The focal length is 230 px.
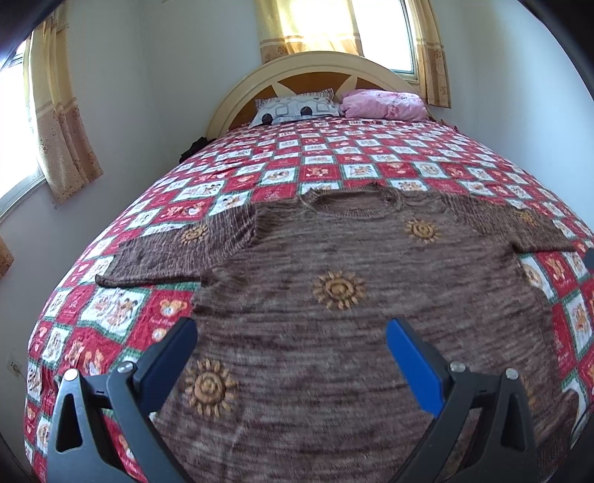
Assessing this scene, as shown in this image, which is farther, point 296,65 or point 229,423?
point 296,65

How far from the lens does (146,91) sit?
51.45 inches

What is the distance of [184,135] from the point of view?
1.67 m

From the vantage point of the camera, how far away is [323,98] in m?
1.27

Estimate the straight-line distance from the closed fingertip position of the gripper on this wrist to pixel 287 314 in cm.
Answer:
8.4

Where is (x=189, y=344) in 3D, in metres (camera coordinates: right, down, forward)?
(-0.049, 0.044, 0.096)

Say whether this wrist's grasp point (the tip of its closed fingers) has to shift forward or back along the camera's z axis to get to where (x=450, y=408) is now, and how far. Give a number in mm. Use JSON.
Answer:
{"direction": "back", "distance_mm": 89}

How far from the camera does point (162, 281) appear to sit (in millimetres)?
282

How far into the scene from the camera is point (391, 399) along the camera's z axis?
0.13 m

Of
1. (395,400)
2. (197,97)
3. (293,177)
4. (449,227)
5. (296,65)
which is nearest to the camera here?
(395,400)

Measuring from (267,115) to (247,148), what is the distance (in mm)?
662

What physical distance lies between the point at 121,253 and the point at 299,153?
547mm

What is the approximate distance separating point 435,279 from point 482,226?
147mm

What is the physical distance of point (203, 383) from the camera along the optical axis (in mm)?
164

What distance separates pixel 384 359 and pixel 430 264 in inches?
5.08

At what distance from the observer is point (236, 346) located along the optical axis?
0.627 feet

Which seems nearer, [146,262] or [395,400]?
[395,400]

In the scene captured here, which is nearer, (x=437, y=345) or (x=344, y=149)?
(x=437, y=345)

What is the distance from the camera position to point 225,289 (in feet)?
0.80

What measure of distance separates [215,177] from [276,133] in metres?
0.62

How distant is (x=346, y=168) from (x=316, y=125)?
732 millimetres

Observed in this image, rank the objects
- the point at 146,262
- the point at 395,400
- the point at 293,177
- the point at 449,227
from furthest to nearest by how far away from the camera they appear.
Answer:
the point at 293,177, the point at 146,262, the point at 449,227, the point at 395,400

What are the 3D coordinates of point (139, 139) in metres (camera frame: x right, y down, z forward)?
(-1.206, -0.904, 1.350)

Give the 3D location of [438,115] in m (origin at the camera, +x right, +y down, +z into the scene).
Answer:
(1.210, -1.129, 1.311)

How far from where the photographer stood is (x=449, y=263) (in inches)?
8.55

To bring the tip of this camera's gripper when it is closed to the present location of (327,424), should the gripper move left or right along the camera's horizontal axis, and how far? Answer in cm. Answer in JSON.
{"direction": "right", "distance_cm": 2.7}

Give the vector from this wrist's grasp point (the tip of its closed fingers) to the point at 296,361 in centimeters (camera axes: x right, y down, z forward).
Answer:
(0.5, 5.5, 4.3)
